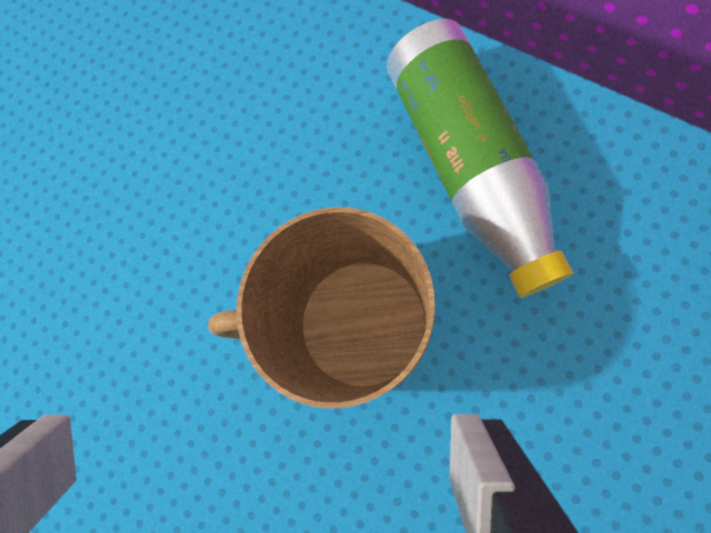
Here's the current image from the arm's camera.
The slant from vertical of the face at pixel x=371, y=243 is 5 deg.
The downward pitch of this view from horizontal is 74 deg.
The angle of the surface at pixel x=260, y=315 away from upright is 3 deg.
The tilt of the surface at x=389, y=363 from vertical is 90 deg.
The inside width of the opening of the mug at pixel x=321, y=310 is 8.6 cm.
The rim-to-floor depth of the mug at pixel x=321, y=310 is 8.3 cm.
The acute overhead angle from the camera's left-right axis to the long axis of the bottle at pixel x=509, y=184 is 68 deg.
